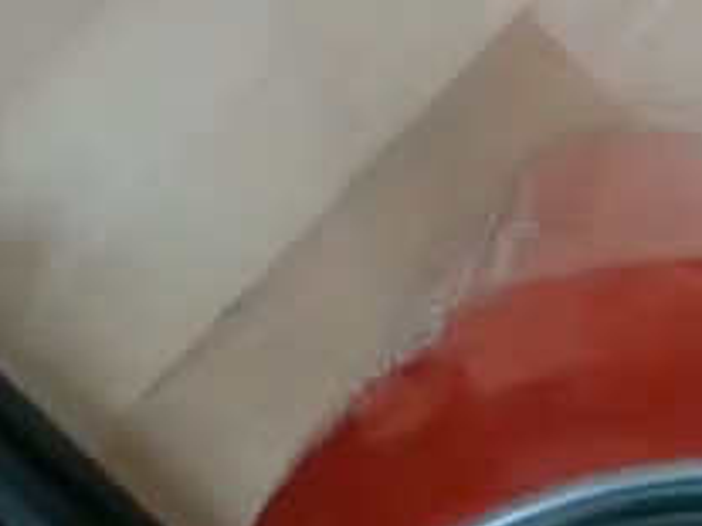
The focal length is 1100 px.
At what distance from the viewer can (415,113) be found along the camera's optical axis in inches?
6.81

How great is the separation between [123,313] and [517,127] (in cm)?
7.5

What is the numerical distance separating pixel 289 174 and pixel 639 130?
56 mm

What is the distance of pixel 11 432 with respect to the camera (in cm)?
19.5

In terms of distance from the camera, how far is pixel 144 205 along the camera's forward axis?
188 millimetres

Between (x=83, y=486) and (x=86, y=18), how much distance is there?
7.8cm

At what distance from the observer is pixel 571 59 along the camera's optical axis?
165 mm

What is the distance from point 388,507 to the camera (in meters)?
0.06

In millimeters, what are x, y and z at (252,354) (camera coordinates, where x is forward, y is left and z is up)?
(191, 16, -16)

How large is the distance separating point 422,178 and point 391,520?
11.7cm

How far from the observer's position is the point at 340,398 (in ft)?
0.62

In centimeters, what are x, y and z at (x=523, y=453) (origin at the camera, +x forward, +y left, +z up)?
(6.0, -1.0, -1.1)

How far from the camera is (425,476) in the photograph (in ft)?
0.20

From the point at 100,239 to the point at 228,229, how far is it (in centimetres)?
2.3

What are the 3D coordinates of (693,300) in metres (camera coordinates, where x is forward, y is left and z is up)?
(0.066, -0.021, -0.002)

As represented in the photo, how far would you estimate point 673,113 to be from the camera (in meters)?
0.16

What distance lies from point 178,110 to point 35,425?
0.202ft

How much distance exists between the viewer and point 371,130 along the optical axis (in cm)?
17.5
